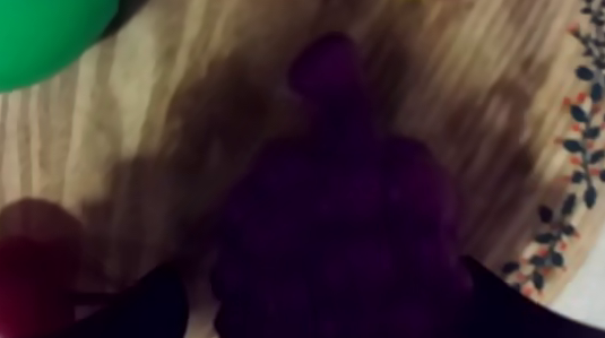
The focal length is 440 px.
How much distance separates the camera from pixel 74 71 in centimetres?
11.6

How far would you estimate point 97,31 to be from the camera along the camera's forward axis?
3.47 inches

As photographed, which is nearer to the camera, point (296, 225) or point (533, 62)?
point (296, 225)

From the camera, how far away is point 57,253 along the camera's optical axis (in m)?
0.135

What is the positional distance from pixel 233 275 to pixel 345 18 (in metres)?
0.073

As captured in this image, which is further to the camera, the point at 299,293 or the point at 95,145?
the point at 95,145

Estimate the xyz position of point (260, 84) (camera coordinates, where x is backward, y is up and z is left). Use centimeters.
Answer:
(-12.0, 2.3, 1.2)

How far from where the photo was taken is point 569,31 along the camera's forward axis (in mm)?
111

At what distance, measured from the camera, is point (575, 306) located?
15.8 centimetres

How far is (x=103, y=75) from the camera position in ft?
0.385

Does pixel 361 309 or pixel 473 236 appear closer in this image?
pixel 361 309

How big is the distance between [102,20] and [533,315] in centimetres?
11.2

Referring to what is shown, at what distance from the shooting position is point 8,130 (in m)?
0.120

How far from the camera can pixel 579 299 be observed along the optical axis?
0.513 ft

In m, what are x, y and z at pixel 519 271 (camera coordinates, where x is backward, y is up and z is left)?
(-0.138, -0.036, -0.076)

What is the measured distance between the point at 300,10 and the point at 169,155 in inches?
2.21
